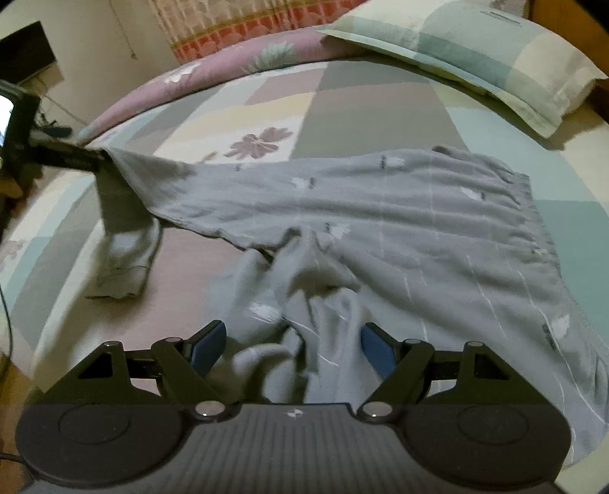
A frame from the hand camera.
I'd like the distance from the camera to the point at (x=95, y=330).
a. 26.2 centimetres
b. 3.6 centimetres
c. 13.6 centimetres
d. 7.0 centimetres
a. 26.2 centimetres
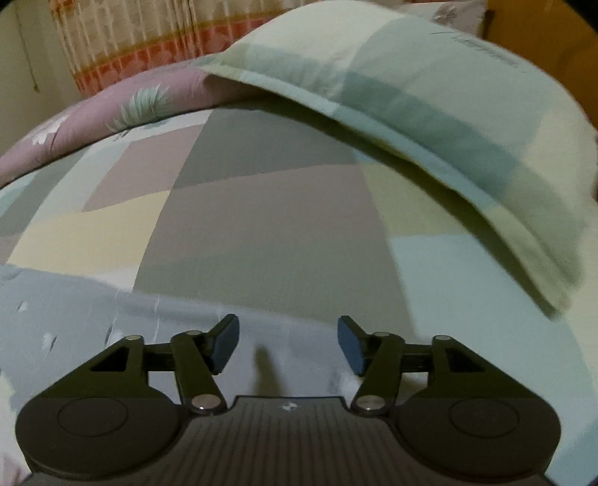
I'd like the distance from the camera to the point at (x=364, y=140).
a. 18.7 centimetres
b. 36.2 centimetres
b. 36.2 centimetres
